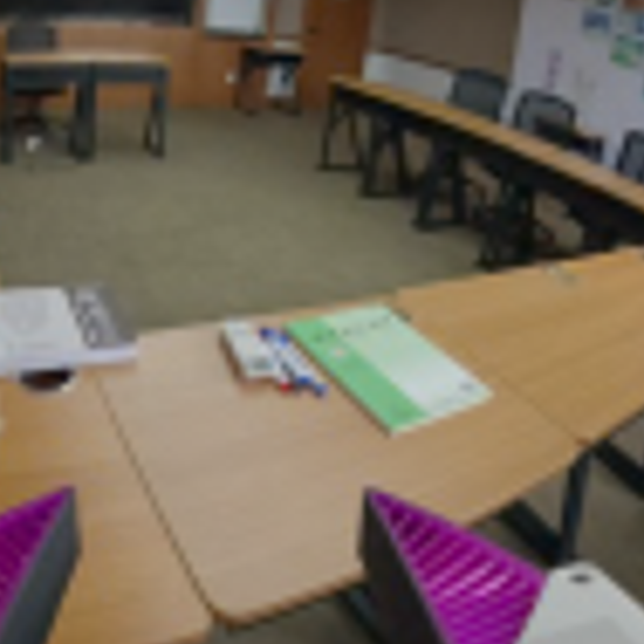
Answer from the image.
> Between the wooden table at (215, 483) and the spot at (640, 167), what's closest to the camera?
Closer: the wooden table at (215, 483)
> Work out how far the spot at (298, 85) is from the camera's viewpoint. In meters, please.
6.701 meters or so.
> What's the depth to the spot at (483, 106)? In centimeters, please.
467.4 centimeters.
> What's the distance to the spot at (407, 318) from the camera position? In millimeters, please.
Approximately 1092 millimeters.
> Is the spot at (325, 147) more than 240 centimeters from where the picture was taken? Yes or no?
yes
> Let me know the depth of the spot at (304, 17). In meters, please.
6.446 meters from the camera.
